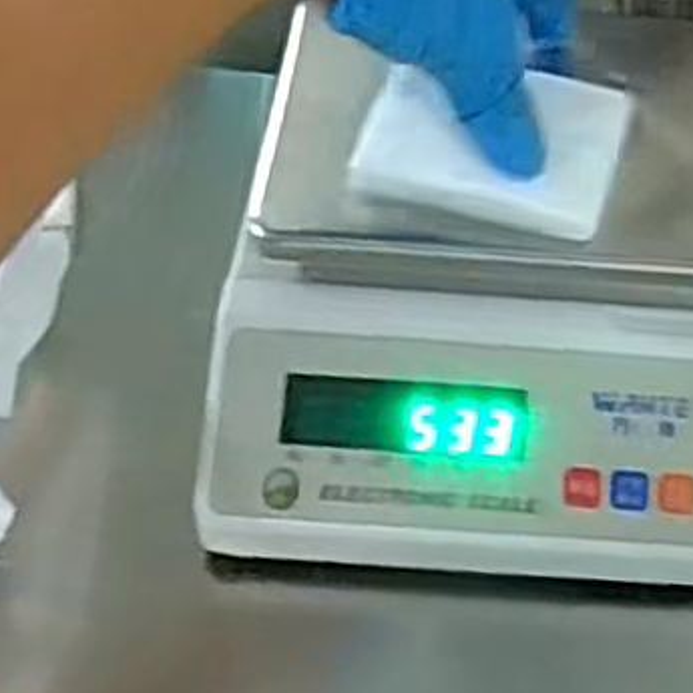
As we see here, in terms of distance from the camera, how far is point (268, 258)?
0.490 metres

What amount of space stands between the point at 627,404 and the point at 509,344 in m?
0.047

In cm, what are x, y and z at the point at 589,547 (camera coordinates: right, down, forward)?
(8.3, 6.8, 46.0)

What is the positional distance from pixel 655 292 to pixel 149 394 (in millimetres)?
228

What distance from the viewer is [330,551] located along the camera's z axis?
1.546 ft

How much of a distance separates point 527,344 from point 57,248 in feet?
0.580

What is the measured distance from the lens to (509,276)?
48.9 cm

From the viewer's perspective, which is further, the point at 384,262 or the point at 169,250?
the point at 169,250

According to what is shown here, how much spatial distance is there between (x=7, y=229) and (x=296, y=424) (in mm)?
148

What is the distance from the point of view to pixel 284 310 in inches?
18.96

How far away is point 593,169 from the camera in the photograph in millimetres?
479

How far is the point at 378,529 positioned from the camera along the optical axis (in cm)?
46.8

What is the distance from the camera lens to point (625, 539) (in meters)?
0.458

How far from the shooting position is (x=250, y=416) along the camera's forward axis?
0.470 m

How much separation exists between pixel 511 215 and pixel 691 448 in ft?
0.336

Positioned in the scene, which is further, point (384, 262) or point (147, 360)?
point (147, 360)

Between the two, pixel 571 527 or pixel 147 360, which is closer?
pixel 571 527

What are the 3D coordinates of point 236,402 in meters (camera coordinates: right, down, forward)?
(-0.037, 0.019, 0.472)

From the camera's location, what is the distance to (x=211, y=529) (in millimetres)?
469

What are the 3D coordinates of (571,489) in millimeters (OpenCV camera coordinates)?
(77, 49, 460)

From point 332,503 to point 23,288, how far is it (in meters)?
0.139
